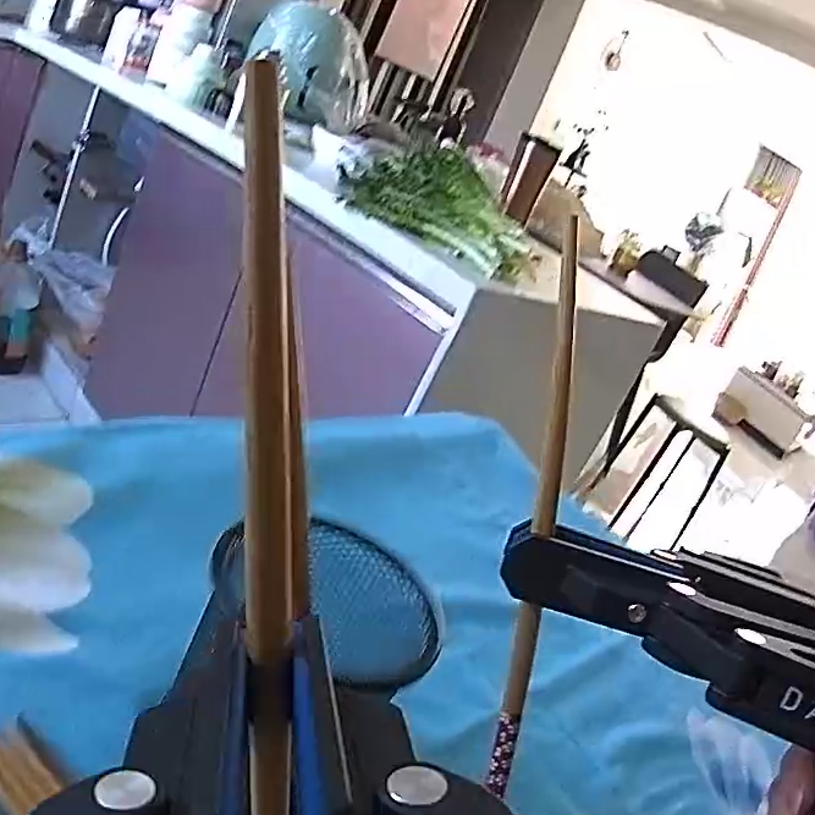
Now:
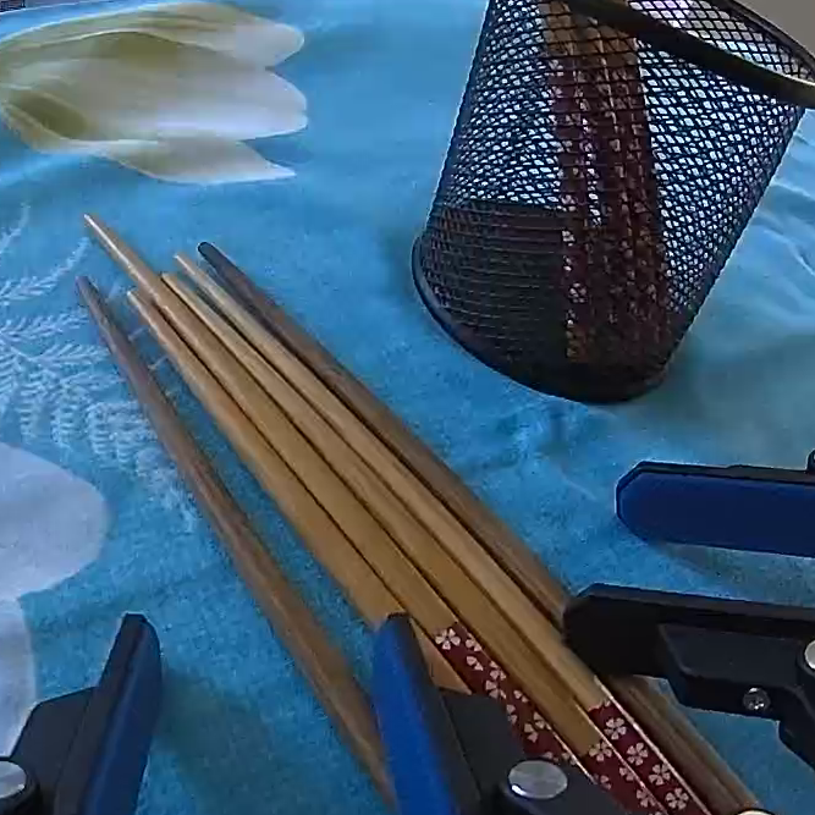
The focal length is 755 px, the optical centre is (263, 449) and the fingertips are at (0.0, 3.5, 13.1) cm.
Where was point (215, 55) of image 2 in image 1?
[26, 515]
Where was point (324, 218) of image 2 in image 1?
[101, 687]
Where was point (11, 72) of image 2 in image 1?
out of view
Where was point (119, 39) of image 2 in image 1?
out of view
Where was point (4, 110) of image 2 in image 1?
out of view
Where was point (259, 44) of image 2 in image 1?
[59, 502]
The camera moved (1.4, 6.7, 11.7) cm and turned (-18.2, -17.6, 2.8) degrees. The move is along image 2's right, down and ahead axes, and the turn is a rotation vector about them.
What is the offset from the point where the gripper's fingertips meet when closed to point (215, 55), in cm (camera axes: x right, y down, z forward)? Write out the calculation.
Same point in image 1: (26, 515)
Lens distortion: too large to triangulate
Depth ≈ 25.9 cm
Right of the camera ≈ -1.8 cm
Down from the camera ≈ -15.0 cm
From the fingertips = (right, down, depth) − fingertips = (-1.8, -15.0, 25.9) − (0.0, 3.5, 13.1) = (-1.8, -18.5, 12.8) cm
Is that point where the fingertips would close? no
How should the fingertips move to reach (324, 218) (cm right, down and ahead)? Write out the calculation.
Same point in image 1: (101, 687)
Lens distortion: too large to triangulate
Depth ≈ 20.9 cm
Right of the camera ≈ 1.7 cm
Down from the camera ≈ -6.6 cm
From the fingertips = (right, down, depth) − fingertips = (1.7, -6.6, 20.9) − (0.0, 3.5, 13.1) = (1.7, -10.1, 7.8) cm
Is that point where the fingertips would close? no
